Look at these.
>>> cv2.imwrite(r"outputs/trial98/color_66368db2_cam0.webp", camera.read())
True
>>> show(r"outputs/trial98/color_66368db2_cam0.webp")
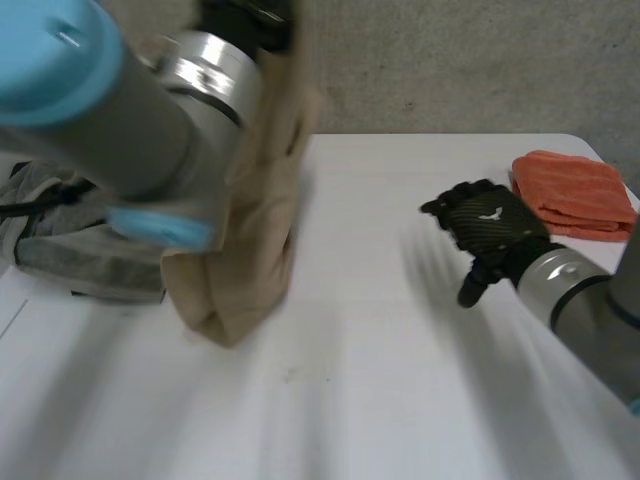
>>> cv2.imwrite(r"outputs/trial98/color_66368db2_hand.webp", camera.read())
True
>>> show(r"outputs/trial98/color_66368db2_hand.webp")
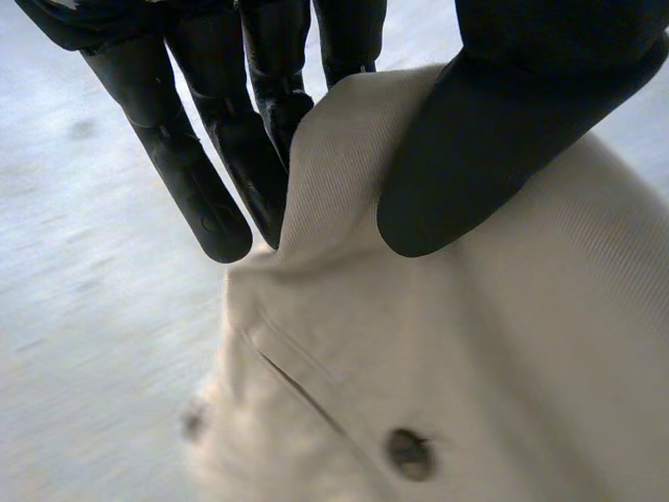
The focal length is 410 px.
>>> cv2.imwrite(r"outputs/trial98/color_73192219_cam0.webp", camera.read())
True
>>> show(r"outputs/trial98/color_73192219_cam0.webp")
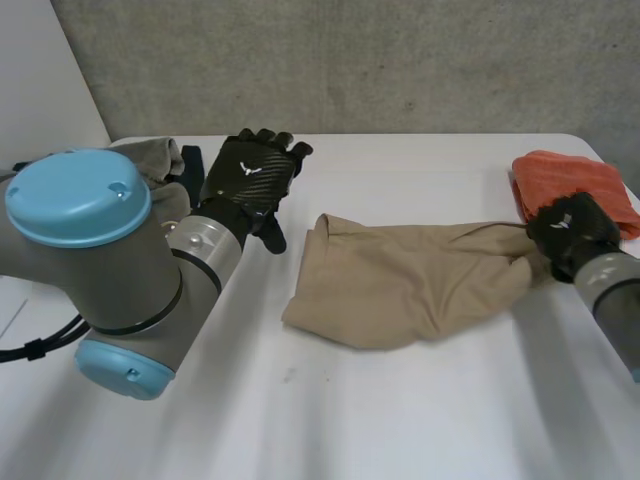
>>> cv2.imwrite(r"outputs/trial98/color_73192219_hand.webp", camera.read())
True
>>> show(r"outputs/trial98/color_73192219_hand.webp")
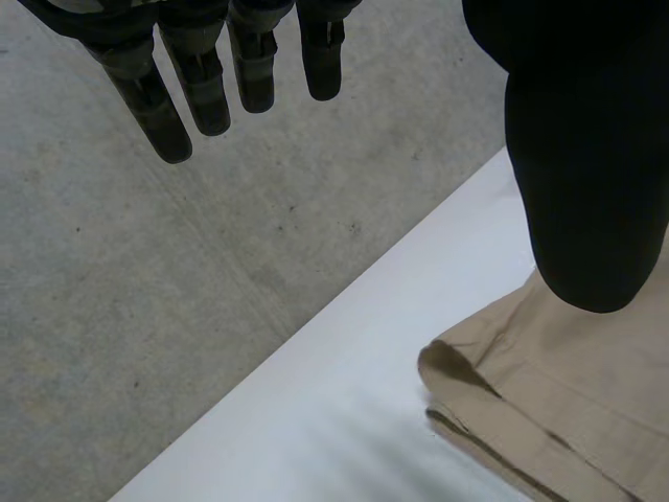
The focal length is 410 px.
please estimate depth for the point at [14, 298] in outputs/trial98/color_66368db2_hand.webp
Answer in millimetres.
The camera is 588 mm from the point at [14, 298] in outputs/trial98/color_66368db2_hand.webp.
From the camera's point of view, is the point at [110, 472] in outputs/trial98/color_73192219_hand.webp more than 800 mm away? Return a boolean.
False
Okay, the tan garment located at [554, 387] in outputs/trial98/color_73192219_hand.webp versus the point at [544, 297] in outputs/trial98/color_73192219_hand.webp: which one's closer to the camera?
The tan garment located at [554, 387] in outputs/trial98/color_73192219_hand.webp is in front.
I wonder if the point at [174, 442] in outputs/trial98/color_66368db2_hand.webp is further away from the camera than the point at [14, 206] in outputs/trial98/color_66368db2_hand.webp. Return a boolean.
False
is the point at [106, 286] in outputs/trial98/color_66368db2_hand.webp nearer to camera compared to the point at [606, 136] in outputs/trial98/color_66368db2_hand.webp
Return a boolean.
True
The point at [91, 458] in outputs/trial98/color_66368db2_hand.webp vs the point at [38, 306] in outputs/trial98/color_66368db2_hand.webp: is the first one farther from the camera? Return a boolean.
False
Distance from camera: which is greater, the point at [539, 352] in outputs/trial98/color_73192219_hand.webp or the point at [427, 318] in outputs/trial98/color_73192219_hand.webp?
That would be the point at [427, 318] in outputs/trial98/color_73192219_hand.webp.
